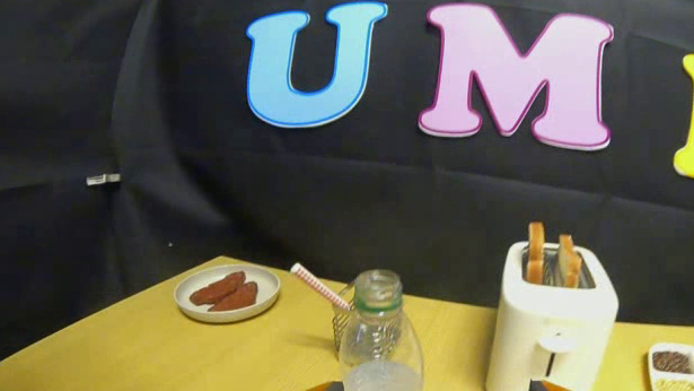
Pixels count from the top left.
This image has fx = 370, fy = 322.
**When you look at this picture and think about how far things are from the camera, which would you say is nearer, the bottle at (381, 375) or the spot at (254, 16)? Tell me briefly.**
The bottle at (381, 375) is nearer.

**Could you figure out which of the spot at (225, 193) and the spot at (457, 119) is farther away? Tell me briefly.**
The spot at (225, 193) is deeper.

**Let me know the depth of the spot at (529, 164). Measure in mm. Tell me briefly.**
Somewhere near 576 millimeters.

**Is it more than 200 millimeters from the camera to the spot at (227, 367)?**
Yep

